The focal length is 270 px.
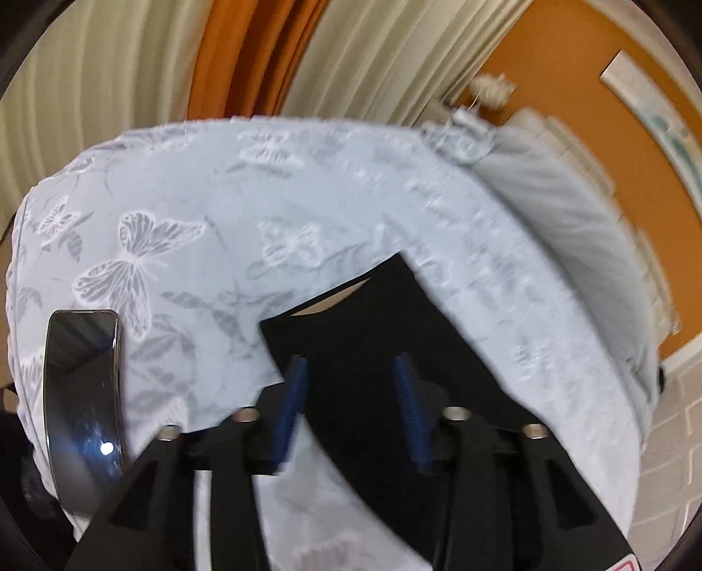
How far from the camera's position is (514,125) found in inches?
47.67

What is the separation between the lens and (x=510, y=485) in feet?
0.172

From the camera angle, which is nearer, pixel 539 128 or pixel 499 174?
pixel 499 174

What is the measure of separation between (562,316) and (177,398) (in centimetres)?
72.8

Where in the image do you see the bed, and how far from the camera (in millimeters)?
(210, 229), 231 millimeters

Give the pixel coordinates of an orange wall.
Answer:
(571, 75)

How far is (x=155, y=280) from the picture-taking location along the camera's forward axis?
185 mm

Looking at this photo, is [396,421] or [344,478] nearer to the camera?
[344,478]

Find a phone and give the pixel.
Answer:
(83, 395)

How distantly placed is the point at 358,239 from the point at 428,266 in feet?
0.334

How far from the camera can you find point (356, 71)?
0.972 meters

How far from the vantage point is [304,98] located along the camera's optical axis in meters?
0.995

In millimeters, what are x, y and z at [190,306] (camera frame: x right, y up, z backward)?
(-129, -9, -189)

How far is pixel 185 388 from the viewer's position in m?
0.159

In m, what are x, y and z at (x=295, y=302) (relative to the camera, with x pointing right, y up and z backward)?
(-0.050, -0.007, -0.234)

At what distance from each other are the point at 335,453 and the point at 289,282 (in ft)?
0.493

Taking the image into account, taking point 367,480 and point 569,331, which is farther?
point 569,331

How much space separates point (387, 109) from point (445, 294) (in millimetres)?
1473

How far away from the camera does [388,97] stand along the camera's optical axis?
1242mm

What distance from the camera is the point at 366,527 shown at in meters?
0.154
